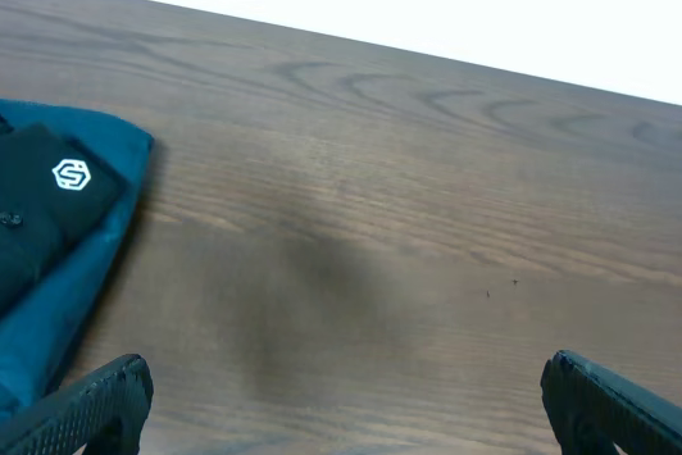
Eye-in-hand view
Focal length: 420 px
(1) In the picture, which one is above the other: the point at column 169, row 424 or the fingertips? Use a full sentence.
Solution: In the picture, the fingertips are above the point at column 169, row 424.
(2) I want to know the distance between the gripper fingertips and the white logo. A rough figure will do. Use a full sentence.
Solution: From the end effector fingertips to the white logo it is 0.29 m.
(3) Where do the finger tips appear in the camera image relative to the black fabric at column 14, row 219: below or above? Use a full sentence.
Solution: The finger tips appear below the black fabric at column 14, row 219 in the camera image.
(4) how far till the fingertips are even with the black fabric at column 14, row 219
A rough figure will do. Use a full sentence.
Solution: Looking down the gripper's axis, the fingertips are behind the black fabric at column 14, row 219 by 0.16 m.
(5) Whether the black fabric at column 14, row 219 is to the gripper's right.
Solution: no
